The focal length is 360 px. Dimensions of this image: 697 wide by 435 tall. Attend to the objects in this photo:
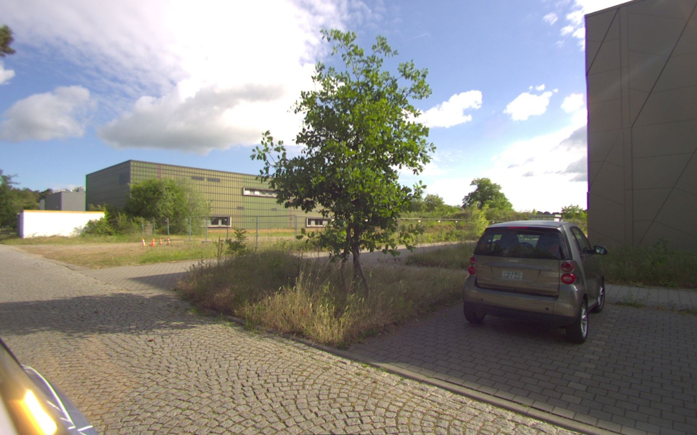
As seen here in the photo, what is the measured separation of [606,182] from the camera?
48.8 feet

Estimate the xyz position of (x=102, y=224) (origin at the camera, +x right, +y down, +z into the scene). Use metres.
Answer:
(-23.75, 0.82, 35.76)

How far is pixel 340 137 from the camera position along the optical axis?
25.3 ft

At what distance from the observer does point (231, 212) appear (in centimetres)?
6269

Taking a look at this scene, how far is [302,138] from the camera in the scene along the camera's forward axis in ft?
25.3

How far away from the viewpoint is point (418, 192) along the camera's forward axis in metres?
7.43

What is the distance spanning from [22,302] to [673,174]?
1995 cm

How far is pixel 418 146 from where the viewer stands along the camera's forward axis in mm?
7170

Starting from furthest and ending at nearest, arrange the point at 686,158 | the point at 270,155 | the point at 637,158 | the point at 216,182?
the point at 216,182, the point at 637,158, the point at 686,158, the point at 270,155

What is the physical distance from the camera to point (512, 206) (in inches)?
3048

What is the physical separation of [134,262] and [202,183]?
46.4 m

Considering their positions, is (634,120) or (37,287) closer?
(37,287)

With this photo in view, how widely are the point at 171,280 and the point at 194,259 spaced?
5545 millimetres

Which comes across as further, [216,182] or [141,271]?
[216,182]

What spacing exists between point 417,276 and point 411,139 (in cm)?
331

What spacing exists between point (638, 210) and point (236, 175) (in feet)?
191

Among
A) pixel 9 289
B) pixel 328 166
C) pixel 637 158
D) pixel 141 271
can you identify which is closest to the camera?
pixel 328 166

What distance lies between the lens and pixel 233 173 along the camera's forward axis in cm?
6316

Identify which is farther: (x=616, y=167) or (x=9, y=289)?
(x=616, y=167)

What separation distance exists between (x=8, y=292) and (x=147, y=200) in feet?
113

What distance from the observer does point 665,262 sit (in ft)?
26.4

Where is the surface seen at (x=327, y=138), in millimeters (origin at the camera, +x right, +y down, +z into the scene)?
(-334, -1606, 7647)

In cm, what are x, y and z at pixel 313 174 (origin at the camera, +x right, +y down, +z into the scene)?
(-57, -80, 709)
